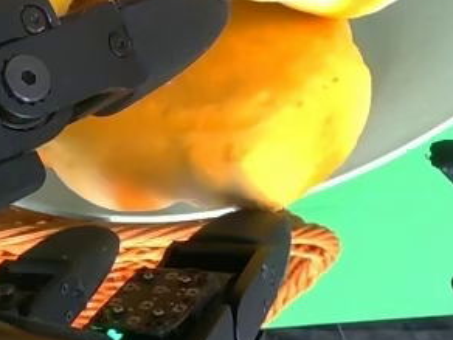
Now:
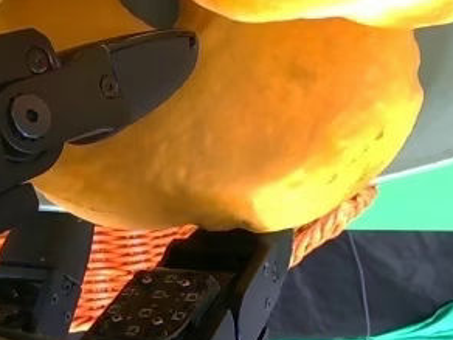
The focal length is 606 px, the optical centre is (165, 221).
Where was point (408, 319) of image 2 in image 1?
out of view
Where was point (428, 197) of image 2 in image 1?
[413, 276]
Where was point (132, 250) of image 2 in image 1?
hidden
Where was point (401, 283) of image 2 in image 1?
out of view
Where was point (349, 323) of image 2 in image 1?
out of view
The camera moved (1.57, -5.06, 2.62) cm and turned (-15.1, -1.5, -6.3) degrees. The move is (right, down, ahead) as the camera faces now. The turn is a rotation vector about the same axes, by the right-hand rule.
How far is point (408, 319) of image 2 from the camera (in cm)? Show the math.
Same point in image 1: out of view, so can't triangulate
Depth by eye ≈ 106.2 cm
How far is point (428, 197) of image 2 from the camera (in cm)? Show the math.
Same point in image 1: (413, 276)
Lens distortion: small
Corrected for the turn = (413, 276) rotated by (15.1, 1.5, 6.3) degrees = (434, 144)
Parallax in y = 144 - 197 = -53 px
Pixels from centre = 144 - 221 = -77 px
Depth = (focal length · move down - pixels from centre · move ahead) / parallax = (606 · (-5.06) - (-77) · 2.62) / (-53) = (-3066.36 - (-201.74)) / (-53) = -2864.62 / (-53) = 54.0 cm
